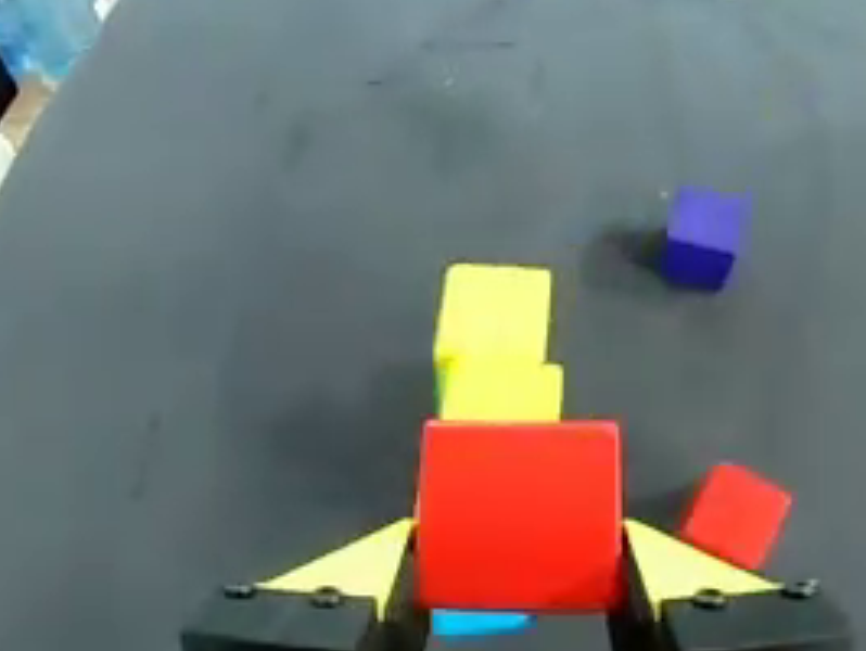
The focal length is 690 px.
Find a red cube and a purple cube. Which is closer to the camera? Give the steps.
Red cube: pixel (519, 532), depth ≈ 9.7 cm
Purple cube: pixel (704, 226), depth ≈ 28.6 cm
Depths: 9.7 < 28.6
Closer: red cube
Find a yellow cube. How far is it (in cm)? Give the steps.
Pixel: (502, 388)
Edge pixels: (441, 388), (561, 388)
Size in the image = 561 - 441 = 120 px
Real size ≈ 3.3 cm
Depth = focal length × real size / size in the image = 690 × 3.3 / 120 = 19.0 cm
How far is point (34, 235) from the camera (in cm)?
33.3
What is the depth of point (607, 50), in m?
0.392
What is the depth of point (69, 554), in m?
0.238
